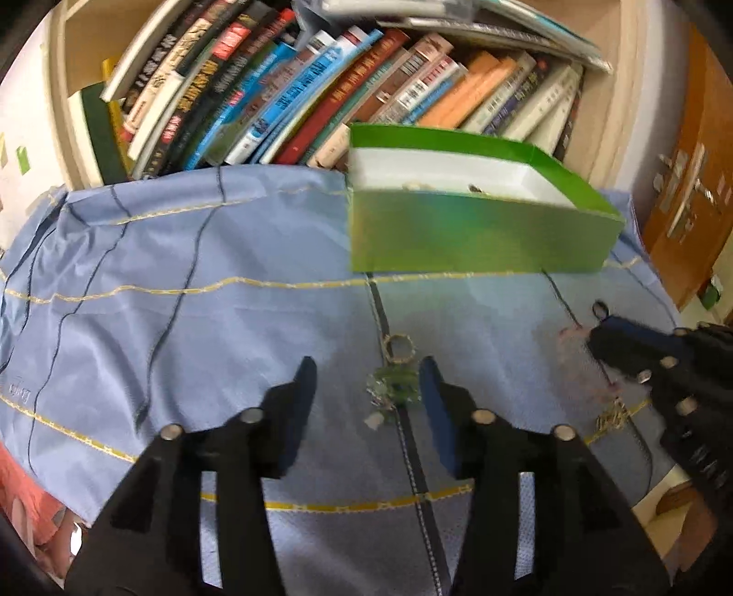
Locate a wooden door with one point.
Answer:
(687, 206)

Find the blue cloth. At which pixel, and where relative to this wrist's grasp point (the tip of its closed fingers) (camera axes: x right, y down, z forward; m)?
(183, 321), offset (-0.141, -0.012, 0.052)

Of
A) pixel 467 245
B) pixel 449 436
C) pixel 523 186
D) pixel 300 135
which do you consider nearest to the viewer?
pixel 449 436

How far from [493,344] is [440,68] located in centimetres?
31.8

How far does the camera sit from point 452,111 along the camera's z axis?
0.306 meters

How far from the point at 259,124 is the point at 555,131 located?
1.415 ft

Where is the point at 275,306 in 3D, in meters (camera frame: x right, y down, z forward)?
(-0.066, 0.011, 0.196)

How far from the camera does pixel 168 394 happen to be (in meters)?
0.137

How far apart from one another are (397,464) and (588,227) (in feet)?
0.805

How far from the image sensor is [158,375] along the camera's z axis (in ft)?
0.475

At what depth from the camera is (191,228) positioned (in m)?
0.269

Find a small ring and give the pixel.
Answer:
(397, 345)

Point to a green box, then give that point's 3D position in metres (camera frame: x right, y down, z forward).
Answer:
(476,234), at (0.083, -0.043, 0.198)

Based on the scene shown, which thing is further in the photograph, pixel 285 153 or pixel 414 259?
pixel 285 153

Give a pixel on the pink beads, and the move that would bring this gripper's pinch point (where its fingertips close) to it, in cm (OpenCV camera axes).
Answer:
[572, 334], offset (16.8, 0.0, 5.3)

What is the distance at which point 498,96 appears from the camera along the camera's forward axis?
0.951 feet

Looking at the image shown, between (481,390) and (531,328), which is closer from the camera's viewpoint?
(481,390)

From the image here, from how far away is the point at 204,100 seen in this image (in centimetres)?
22.9

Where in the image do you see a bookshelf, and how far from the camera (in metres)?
(320, 92), 0.273 metres

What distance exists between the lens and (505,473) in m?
0.052

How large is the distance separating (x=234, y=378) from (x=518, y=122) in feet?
1.465

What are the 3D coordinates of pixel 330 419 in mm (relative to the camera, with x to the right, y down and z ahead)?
(-20, 70, 142)

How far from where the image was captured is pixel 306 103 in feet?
0.923
